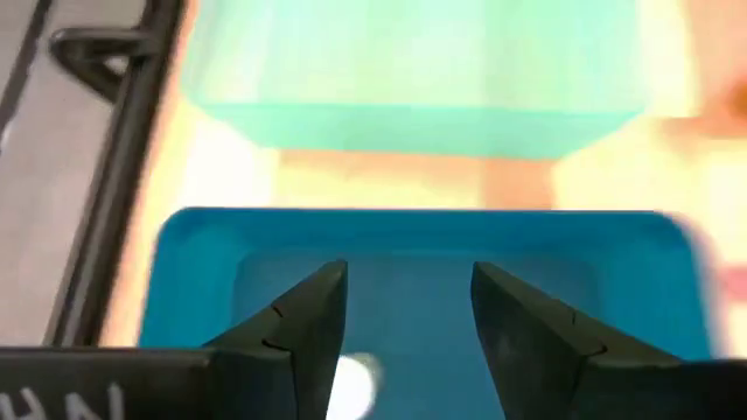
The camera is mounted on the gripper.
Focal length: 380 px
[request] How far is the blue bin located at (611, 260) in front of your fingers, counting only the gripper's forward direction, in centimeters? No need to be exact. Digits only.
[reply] 10
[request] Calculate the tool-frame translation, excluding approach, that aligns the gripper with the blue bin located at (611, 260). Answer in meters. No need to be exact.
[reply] 0.12 to the right, 0.04 down
